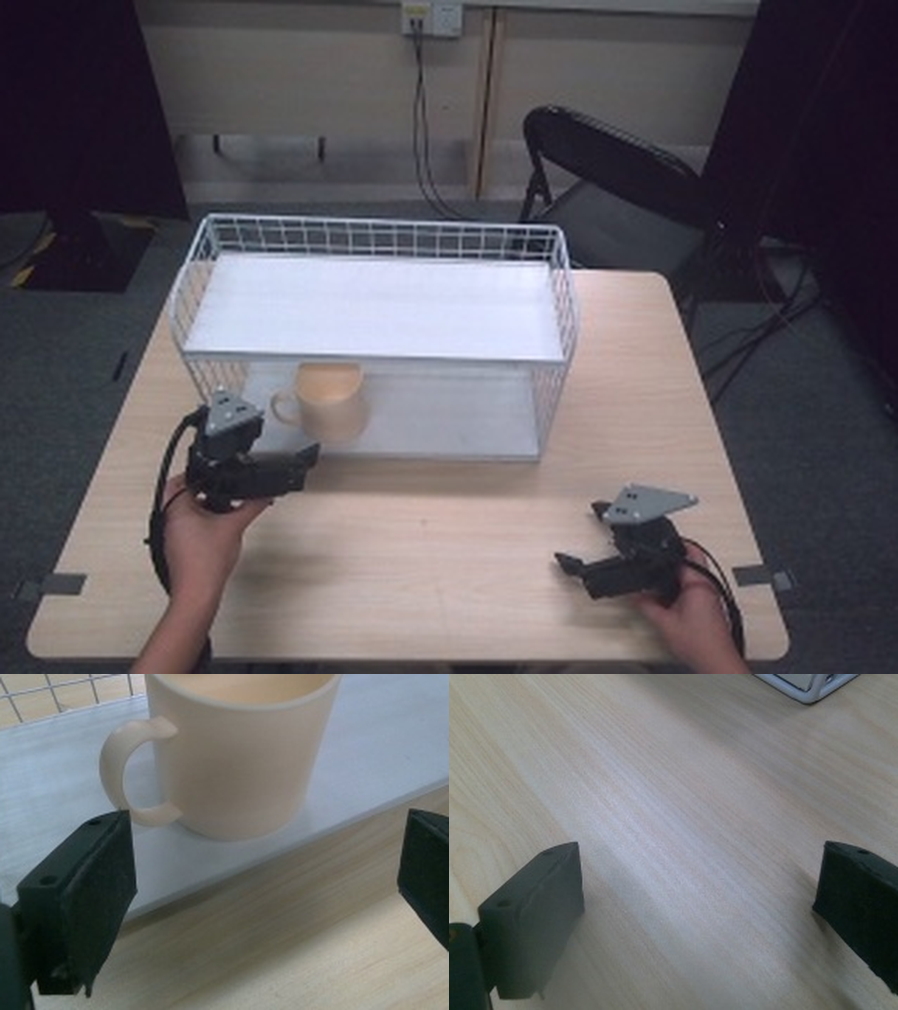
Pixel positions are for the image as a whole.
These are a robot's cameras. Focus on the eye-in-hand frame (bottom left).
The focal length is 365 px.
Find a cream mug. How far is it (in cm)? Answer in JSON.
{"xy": [244, 725], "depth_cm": 12.7}
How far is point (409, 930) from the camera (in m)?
0.191
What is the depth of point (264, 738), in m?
0.134
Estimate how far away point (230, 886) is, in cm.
19.9
